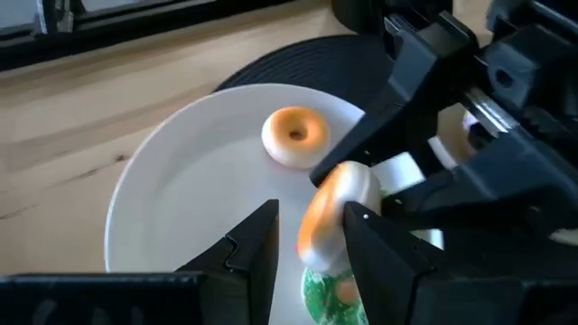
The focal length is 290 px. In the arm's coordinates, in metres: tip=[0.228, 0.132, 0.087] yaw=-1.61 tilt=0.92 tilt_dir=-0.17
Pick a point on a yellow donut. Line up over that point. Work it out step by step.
Yellow donut: at (336, 217)
Where the gripper would land: (312, 226)
Error right in the picture ≈ 0.008 m
Error up in the picture ≈ 0.002 m
Picture right, in the arm's axes = (cos(yaw), sin(yaw)) = (cos(-1.61), sin(-1.61)) = (-0.039, -0.999)
Picture up, in the arm's axes = (-sin(yaw), cos(yaw)) = (0.999, -0.039)
Move = error right × picture right + error up × picture up = 0.008 × (-0.039, -0.999) + 0.002 × (0.999, -0.039) = (0.002, -0.008) m
Goal = tip + move = (0.228, 0.132) + (0.002, -0.008) = (0.230, 0.124) m
Length of the move = √(0.002² + (-0.008)²) = 0.008 m
Lined up to begin with (within 0.02 m)? 0.008 < 0.02, so yes
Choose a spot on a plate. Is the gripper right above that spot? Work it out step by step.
Plate: at (181, 189)
Where the gripper would land: (312, 226)
Error right in the picture ≈ -0.072 m
Error up in the picture ≈ 0.049 m
Picture right, in the arm's axes = (cos(yaw), sin(yaw)) = (cos(-1.61), sin(-1.61)) = (-0.039, -0.999)
Picture up, in the arm's axes = (-sin(yaw), cos(yaw)) = (0.999, -0.039)
Move = error right × picture right + error up × picture up = -0.072 × (-0.039, -0.999) + 0.049 × (0.999, -0.039) = (0.052, 0.070) m
Goal = tip + move = (0.228, 0.132) + (0.052, 0.070) = (0.280, 0.202) m
Length of the move = √(0.052² + 0.070²) = 0.087 m
Lined up (within 0.02 m)? 0.087 ≥ 0.02, so no
